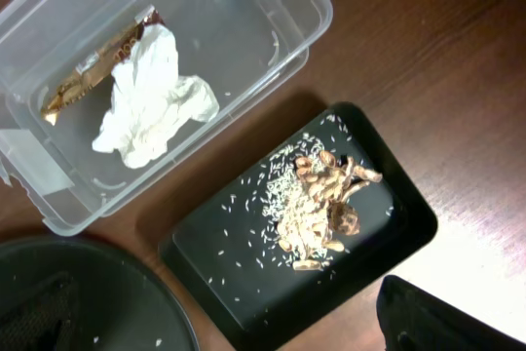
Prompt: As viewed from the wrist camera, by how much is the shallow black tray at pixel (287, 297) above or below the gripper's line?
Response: down by 230mm

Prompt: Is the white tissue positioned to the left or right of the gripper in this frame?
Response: left

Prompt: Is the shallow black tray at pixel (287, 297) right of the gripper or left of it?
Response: right

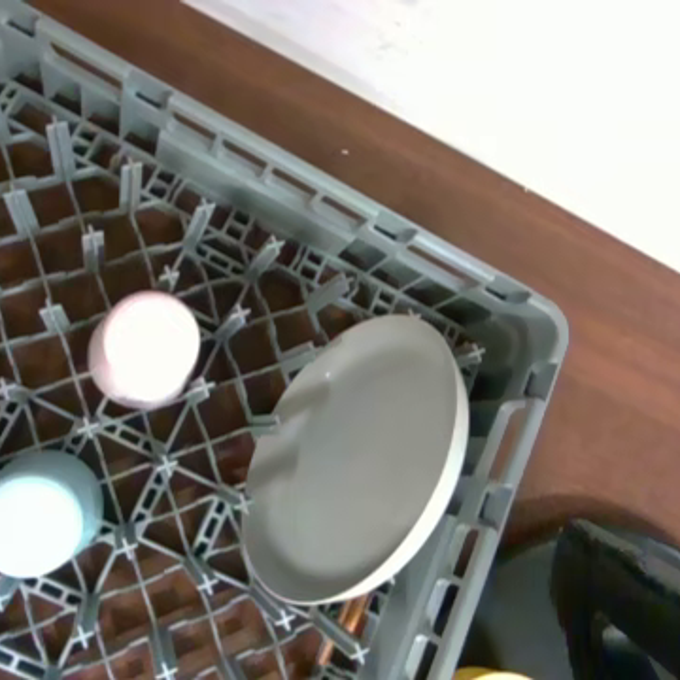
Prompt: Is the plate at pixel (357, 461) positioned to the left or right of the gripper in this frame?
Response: right

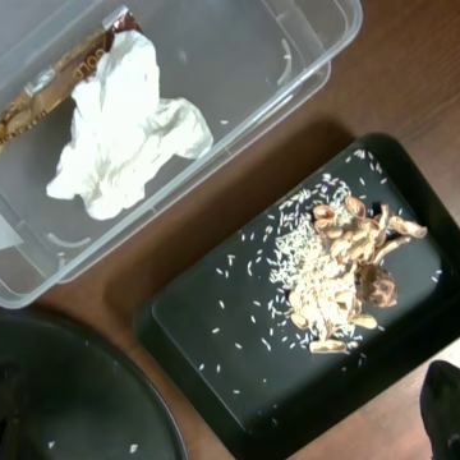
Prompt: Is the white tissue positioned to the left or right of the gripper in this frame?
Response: left

